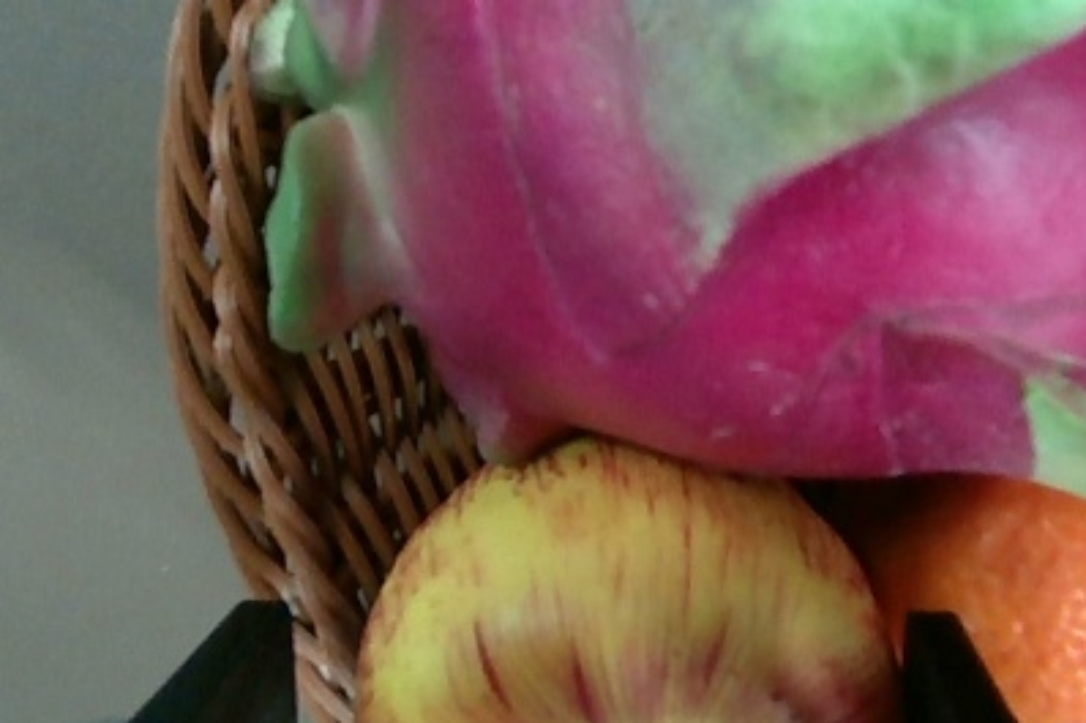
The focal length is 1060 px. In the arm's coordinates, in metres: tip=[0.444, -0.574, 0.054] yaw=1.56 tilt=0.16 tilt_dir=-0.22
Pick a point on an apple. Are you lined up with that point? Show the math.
Apple: pixel (631, 705)
Where the gripper would land: (599, 673)
Gap right in the image ≈ 0.008 m
Gap up in the image ≈ 0.024 m, ignoring height (the point only appears below the landing spot because of the viewpoint)
Image right, in the arm's axes = (cos(yaw), sin(yaw)) = (cos(1.56), sin(1.56)) = (0.011, 1.000)
Image up, in the arm's axes = (-sin(yaw), cos(yaw)) = (-1.000, 0.011)
Move = gap right × image right + gap up × image up = 0.008 × (0.011, 1.000) + 0.024 × (-1.000, 0.011) = (-0.024, 0.008) m
New position = tip + move = (0.444, -0.574) + (-0.024, 0.008) = (0.420, -0.566) m
Length of the move = √((-0.024)² + 0.008²) = 0.025 m
Lined up (within 0.02 m)? 0.025 ≥ 0.02, so no
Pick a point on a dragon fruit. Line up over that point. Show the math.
Dragon fruit: pixel (849, 42)
Where the gripper would land: (599, 673)
Gap right in the image ≈ 0.027 m
Gap up in the image ≈ 0.097 m
Image right, in the arm's axes = (cos(yaw), sin(yaw)) = (cos(1.56), sin(1.56)) = (0.011, 1.000)
Image up, in the arm's axes = (-sin(yaw), cos(yaw)) = (-1.000, 0.011)
Move = gap right × image right + gap up × image up = 0.027 × (0.011, 1.000) + 0.097 × (-1.000, 0.011) = (-0.097, 0.028) m
New position = tip + move = (0.444, -0.574) + (-0.097, 0.028) = (0.347, -0.546) m
Length of the move = √((-0.097)² + 0.028²) = 0.101 m
Already lined up (within 0.02 m)? 0.101 ≥ 0.02, so no
